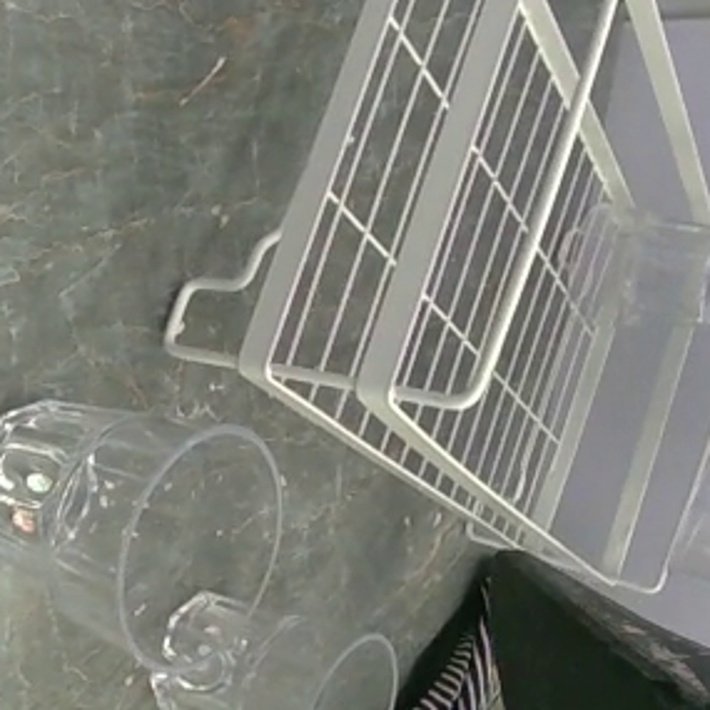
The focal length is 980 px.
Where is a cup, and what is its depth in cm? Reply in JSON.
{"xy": [133, 509], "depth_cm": 29.2}
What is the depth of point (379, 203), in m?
0.527
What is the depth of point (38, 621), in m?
0.391
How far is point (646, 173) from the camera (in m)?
0.802
